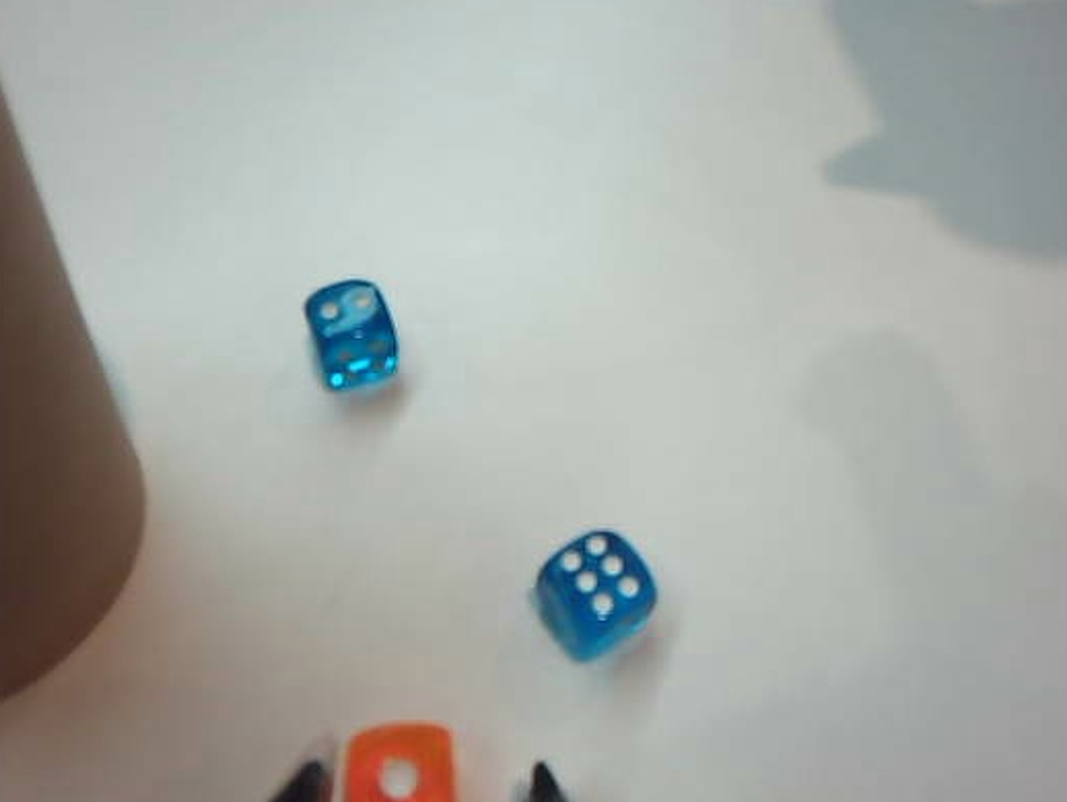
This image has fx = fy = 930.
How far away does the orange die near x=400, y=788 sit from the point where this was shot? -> 100 mm
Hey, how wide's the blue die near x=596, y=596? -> 14 mm
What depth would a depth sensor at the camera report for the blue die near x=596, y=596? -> 113 mm
